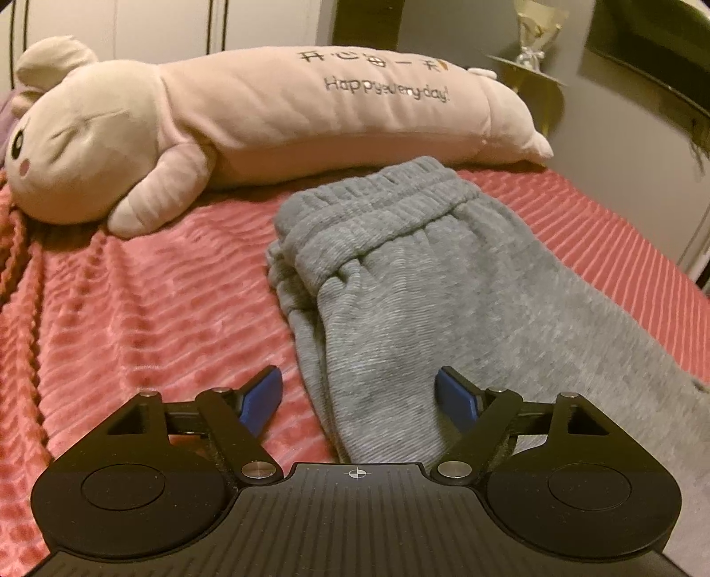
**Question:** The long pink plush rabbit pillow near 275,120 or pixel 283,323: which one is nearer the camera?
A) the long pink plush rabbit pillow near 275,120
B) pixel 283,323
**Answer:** B

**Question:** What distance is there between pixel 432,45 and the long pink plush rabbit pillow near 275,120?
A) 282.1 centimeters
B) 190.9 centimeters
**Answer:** A

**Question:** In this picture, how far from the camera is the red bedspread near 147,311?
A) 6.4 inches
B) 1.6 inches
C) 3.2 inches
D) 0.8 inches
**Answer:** A

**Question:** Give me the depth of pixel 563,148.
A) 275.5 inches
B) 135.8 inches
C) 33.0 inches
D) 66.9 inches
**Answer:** D

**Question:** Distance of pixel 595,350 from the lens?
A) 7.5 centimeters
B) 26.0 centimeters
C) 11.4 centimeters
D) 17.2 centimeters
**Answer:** D

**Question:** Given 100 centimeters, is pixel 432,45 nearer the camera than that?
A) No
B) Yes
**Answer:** A

